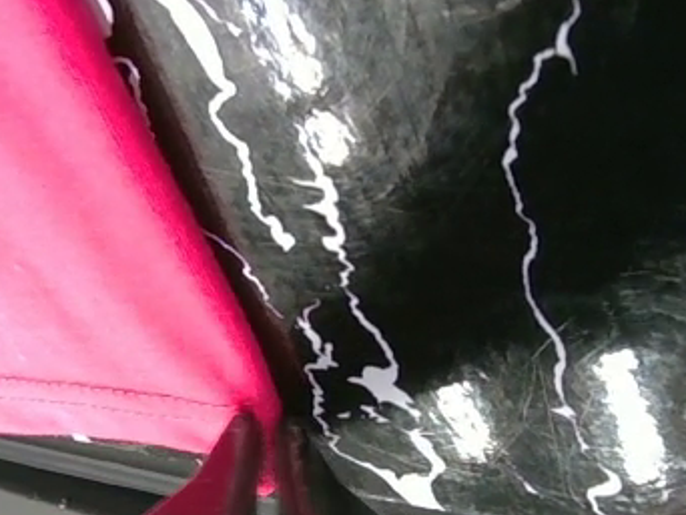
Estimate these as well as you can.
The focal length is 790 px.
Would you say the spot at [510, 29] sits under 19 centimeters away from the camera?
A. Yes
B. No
A
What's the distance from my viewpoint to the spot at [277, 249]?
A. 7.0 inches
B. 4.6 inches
B
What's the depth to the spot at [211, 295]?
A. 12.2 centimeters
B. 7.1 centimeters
A
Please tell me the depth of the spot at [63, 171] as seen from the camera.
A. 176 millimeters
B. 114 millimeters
B
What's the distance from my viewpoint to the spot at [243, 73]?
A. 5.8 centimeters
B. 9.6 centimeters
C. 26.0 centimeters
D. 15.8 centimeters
B
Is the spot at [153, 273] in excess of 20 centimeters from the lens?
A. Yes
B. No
B
